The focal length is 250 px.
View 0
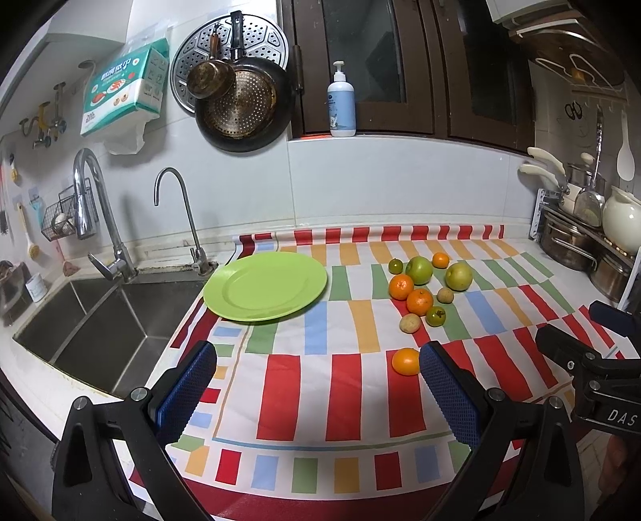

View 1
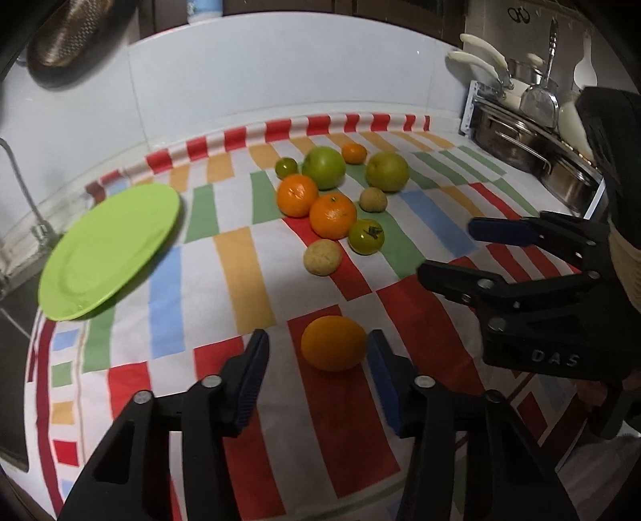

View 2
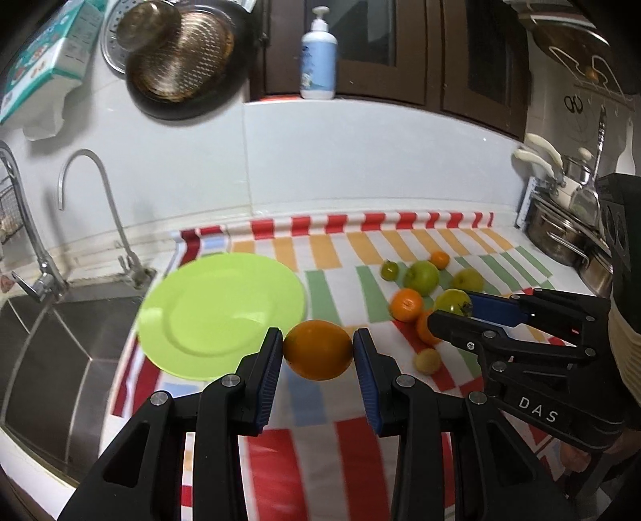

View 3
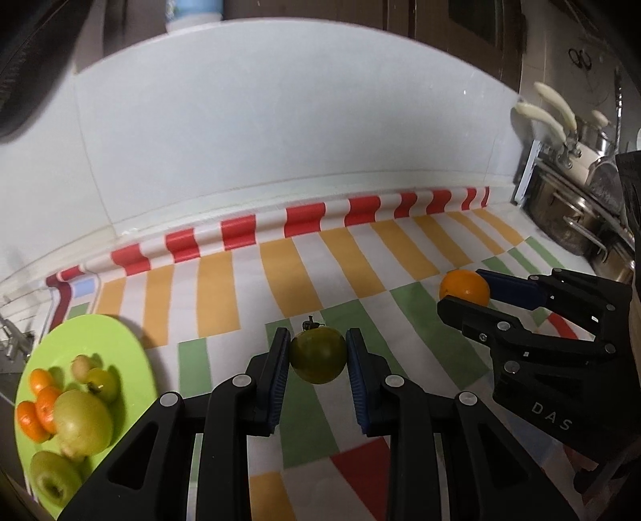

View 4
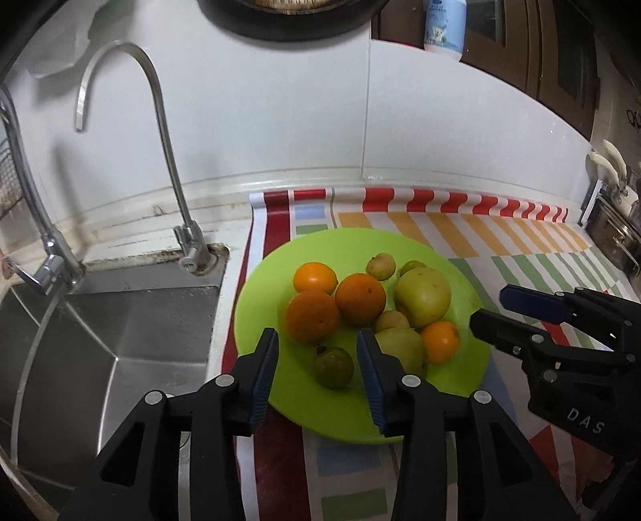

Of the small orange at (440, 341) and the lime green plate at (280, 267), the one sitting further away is the lime green plate.
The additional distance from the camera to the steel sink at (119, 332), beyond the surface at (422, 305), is 13.6 centimetres.
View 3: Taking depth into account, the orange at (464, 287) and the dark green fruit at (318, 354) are 9.9 centimetres apart.
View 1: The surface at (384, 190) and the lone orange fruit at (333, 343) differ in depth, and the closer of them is the lone orange fruit at (333, 343).
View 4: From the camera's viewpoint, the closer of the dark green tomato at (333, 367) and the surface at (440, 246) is the dark green tomato at (333, 367).
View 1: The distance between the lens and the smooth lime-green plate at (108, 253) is 20.2 centimetres.
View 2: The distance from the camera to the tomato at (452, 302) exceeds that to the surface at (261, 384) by 6.6 centimetres.
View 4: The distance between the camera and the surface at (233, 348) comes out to 19.0 centimetres.
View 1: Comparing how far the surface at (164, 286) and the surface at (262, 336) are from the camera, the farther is the surface at (164, 286).
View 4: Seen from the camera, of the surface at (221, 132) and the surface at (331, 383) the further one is the surface at (221, 132).
